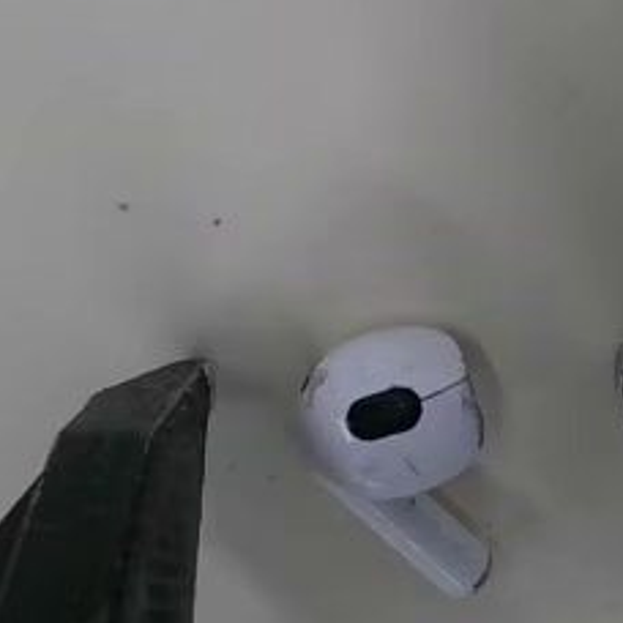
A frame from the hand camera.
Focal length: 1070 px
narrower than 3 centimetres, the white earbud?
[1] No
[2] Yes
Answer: 2
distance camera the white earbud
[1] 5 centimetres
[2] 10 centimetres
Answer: 2
